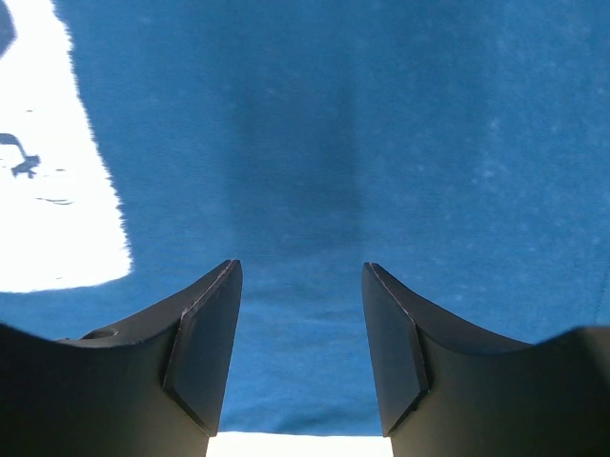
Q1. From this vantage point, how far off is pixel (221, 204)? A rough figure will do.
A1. around 187 millimetres

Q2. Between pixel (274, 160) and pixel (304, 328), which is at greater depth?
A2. pixel (304, 328)

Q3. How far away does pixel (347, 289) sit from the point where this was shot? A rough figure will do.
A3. around 197 millimetres

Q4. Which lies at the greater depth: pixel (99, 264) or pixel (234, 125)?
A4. pixel (99, 264)

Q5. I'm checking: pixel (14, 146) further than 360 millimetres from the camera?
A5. no

